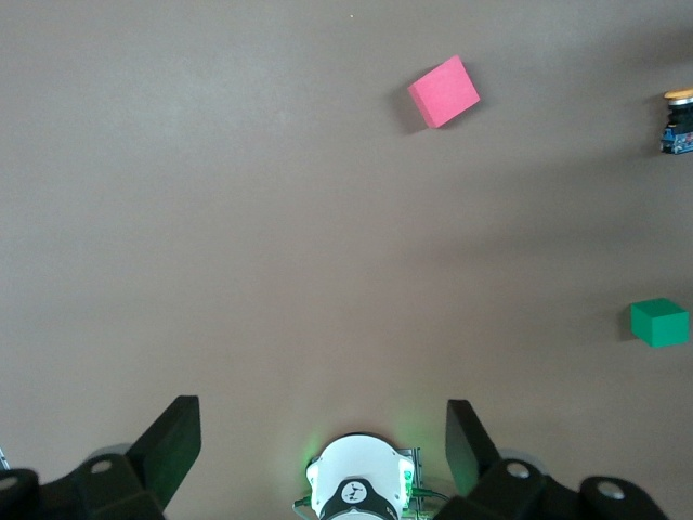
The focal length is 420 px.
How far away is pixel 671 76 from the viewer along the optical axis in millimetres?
536

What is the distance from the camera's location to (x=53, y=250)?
0.638m

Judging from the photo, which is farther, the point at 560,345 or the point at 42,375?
the point at 42,375

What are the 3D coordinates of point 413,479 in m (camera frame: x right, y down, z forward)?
(0.113, 0.384, 0.747)

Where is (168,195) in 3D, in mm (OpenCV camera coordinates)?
(-263, -100, 606)

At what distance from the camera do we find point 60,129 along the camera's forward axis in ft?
1.908

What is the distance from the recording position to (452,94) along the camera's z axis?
49.7cm

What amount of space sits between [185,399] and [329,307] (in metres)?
0.508

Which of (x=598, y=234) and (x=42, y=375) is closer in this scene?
(x=598, y=234)

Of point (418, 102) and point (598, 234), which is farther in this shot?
point (598, 234)

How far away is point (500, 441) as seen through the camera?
2.370 feet

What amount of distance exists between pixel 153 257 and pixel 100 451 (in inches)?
15.83

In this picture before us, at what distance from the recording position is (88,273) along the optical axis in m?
0.649

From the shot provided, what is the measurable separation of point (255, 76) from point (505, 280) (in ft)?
1.500

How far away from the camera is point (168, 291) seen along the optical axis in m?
0.654

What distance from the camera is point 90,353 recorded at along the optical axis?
0.694 meters

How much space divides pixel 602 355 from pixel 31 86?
3.038ft

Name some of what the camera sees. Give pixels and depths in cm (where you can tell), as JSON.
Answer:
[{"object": "red cube", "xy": [444, 92], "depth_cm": 49.7}, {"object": "button", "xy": [678, 122]}, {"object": "green cube", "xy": [658, 323], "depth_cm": 59.2}]
